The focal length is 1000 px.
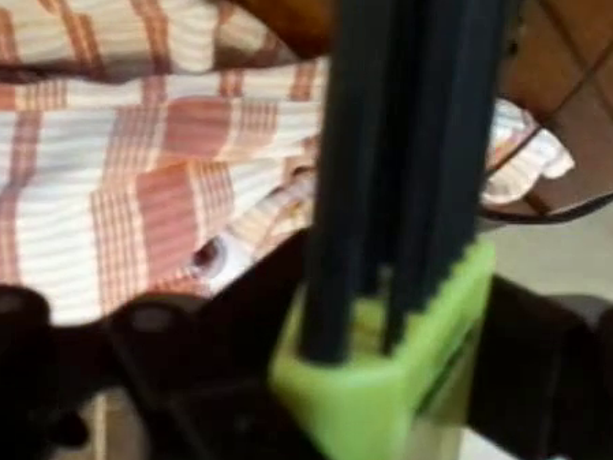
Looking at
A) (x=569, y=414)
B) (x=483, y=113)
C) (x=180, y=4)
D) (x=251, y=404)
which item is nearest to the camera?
(x=251, y=404)

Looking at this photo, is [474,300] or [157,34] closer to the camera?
[474,300]

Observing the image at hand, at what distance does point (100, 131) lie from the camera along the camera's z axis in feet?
1.143

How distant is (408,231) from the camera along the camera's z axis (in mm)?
121

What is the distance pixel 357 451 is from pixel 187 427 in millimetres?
33

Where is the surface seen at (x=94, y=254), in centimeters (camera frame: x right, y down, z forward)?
(-7.9, 0.9, 36.7)

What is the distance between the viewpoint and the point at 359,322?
0.124 metres

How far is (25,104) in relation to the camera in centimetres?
34.4

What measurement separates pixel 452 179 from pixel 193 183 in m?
0.267

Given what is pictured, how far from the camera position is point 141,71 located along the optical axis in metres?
0.358

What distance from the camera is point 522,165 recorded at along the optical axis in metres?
0.430

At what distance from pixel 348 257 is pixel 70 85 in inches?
9.81

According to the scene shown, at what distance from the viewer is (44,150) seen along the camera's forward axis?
13.65 inches

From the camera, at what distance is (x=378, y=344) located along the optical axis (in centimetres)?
12.4

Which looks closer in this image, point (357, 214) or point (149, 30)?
point (357, 214)

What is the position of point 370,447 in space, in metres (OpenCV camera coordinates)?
(0.007, 0.026, 0.124)

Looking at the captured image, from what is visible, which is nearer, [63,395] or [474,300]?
[63,395]

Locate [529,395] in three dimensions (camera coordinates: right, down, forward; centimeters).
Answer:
(3.1, 2.3, 15.1)

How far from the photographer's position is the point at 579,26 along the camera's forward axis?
37.4cm

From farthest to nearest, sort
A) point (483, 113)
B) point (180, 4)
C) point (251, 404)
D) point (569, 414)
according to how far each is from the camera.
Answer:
point (180, 4)
point (569, 414)
point (483, 113)
point (251, 404)

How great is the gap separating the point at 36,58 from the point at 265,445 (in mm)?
284
